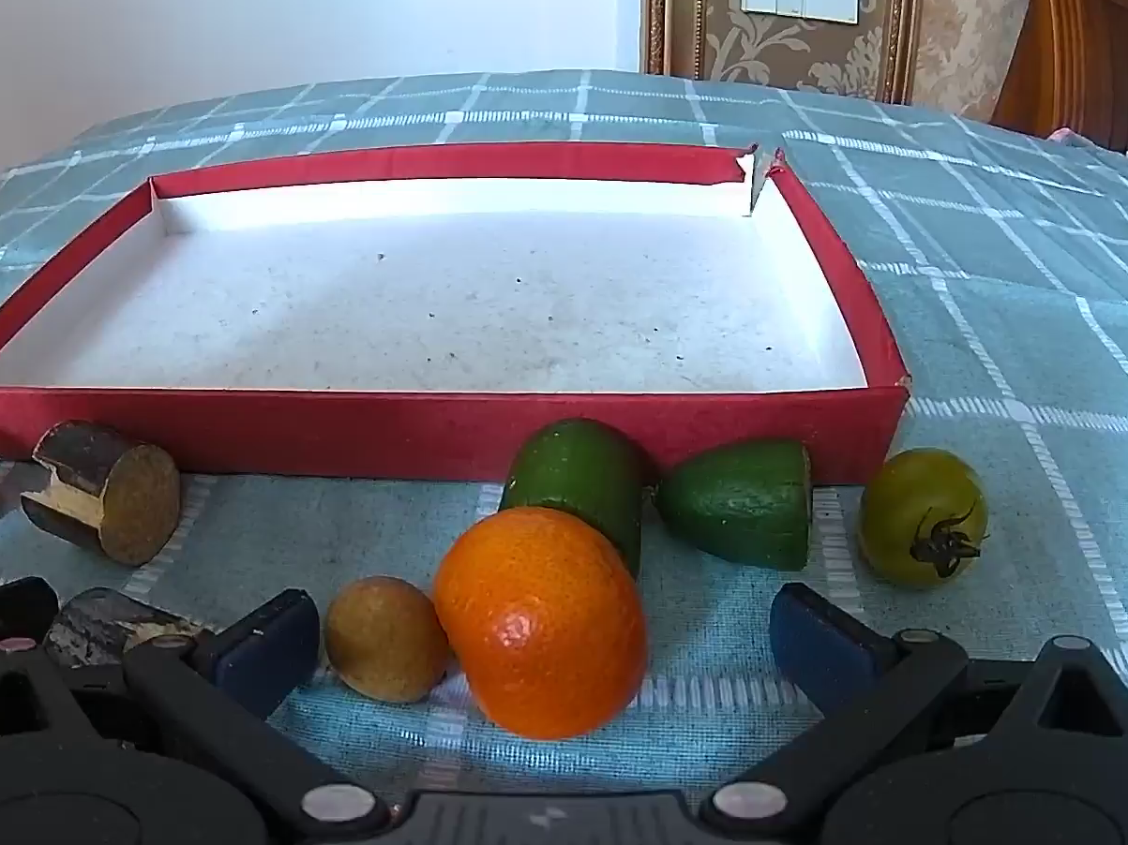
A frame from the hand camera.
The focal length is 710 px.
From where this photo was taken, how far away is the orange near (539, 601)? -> about 11.4 cm
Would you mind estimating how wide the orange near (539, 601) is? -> about 3.4 cm
